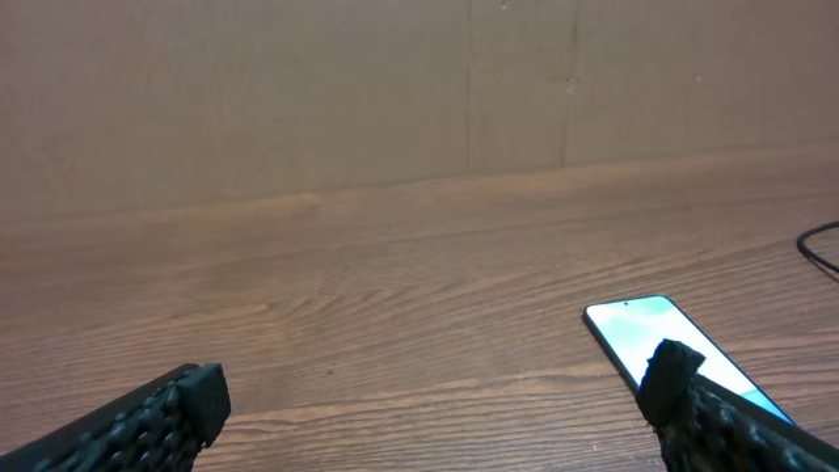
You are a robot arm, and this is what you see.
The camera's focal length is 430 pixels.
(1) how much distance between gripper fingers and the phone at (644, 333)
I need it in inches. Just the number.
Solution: 11.5
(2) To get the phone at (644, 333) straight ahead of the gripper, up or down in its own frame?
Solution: down
